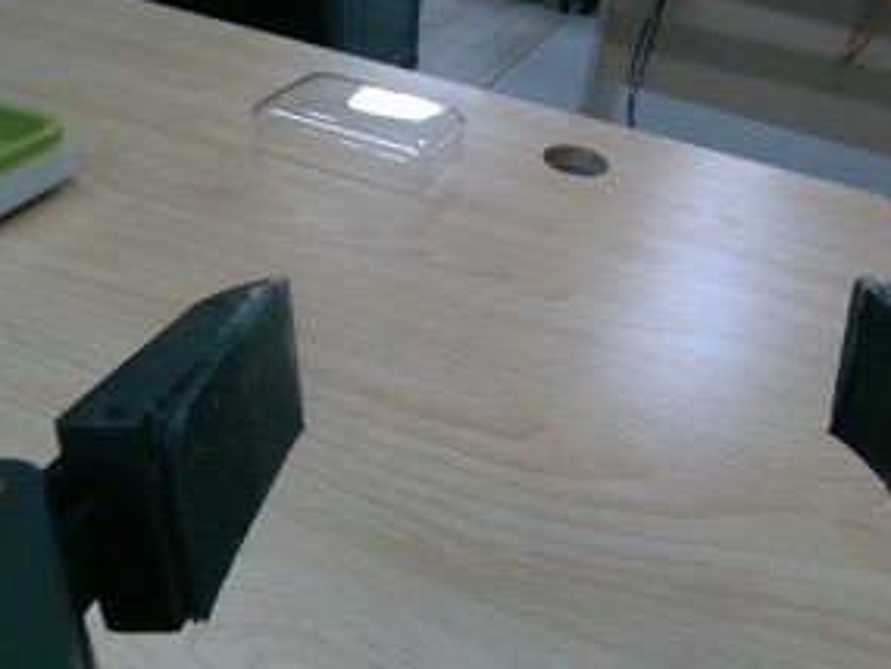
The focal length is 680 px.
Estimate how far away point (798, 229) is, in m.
0.46
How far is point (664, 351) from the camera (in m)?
0.34
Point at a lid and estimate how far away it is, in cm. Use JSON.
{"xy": [361, 123], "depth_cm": 44.2}
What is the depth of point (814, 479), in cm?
29.0
